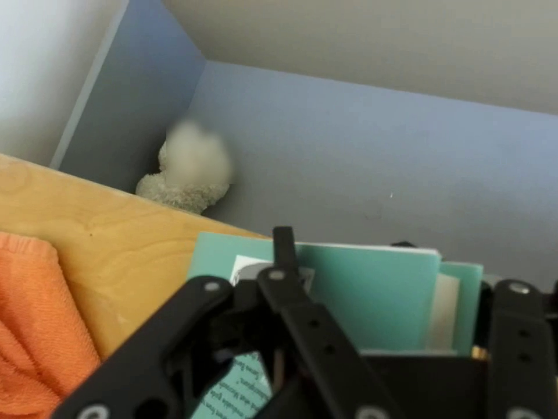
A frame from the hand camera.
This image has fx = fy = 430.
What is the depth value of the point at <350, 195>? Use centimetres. about 47.7 cm
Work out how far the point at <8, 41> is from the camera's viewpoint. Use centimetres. about 42.0 cm
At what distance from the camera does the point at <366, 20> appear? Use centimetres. about 38.5 cm
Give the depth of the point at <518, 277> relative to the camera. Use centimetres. about 41.2 cm
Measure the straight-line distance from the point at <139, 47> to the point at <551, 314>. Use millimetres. about 456 mm
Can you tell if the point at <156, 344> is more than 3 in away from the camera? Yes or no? yes
